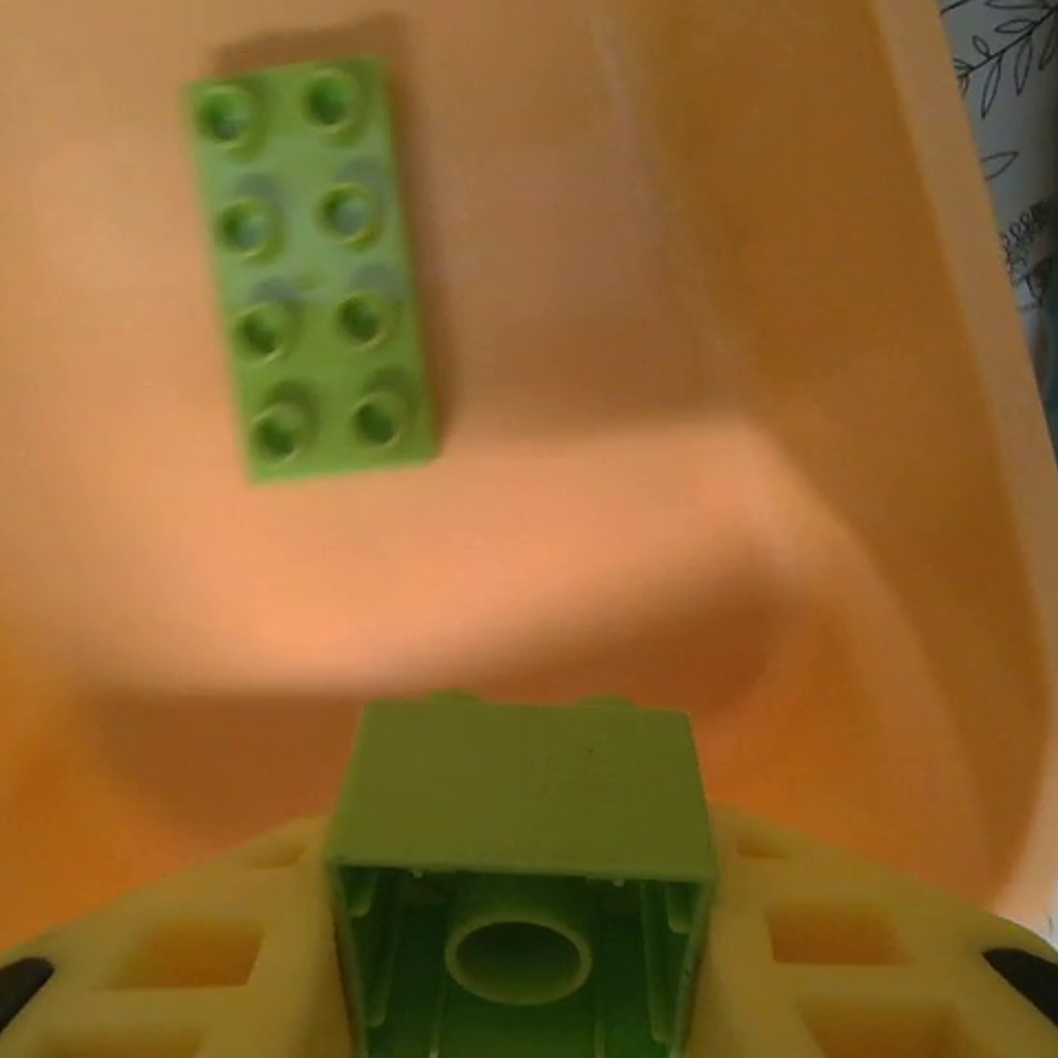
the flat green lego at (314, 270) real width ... 1.2in
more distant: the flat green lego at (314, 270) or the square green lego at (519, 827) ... the flat green lego
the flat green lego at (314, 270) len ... 2.5in
